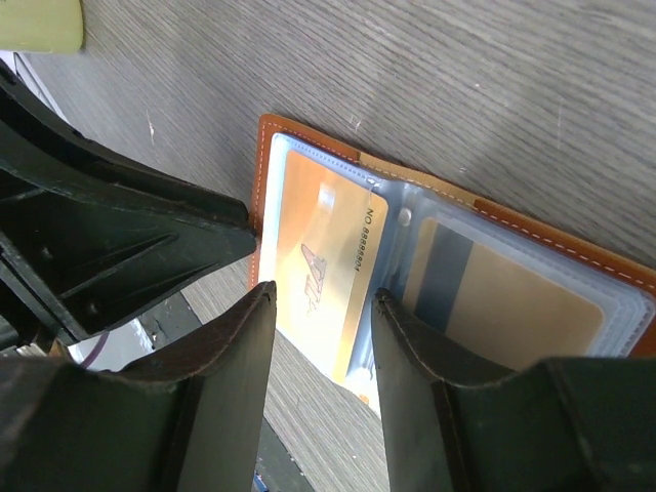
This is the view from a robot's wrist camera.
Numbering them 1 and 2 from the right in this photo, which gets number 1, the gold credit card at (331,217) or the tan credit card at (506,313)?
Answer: The tan credit card
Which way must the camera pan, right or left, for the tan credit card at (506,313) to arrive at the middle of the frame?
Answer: Right
